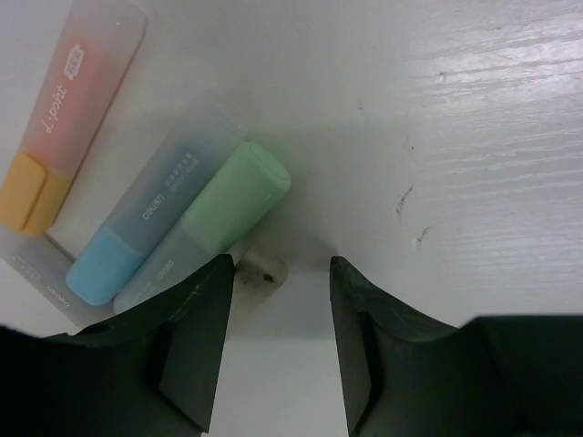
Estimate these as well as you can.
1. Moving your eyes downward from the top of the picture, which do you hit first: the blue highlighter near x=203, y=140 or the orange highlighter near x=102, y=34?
the orange highlighter
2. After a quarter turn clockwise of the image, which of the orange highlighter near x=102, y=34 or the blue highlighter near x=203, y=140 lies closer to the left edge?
the blue highlighter
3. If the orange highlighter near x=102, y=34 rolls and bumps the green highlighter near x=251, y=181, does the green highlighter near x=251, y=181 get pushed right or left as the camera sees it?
right
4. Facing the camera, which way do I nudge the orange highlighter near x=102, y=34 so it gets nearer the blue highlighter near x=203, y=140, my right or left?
left
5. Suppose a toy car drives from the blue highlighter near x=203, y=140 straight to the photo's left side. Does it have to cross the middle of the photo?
no
